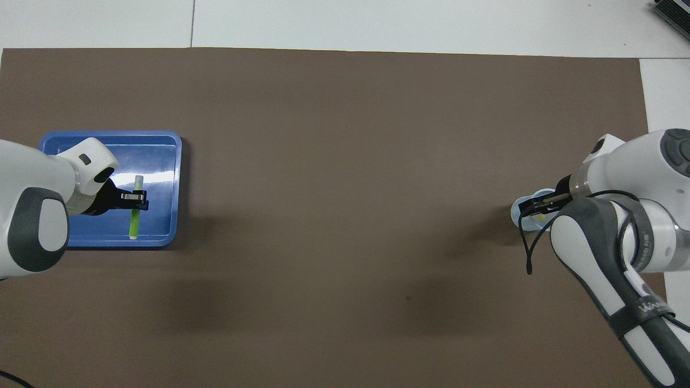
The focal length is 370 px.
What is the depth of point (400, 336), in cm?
84.0
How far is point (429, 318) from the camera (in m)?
0.847
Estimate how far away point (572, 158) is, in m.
0.896
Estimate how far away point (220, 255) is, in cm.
85.6
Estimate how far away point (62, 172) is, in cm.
54.4
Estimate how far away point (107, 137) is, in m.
0.868
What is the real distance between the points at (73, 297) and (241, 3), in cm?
81.2
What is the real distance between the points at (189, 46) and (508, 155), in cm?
83.4
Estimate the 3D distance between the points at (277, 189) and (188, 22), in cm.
49.0
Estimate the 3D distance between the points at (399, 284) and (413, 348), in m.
0.145
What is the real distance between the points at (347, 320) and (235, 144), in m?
0.494
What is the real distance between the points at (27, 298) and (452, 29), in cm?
119.4
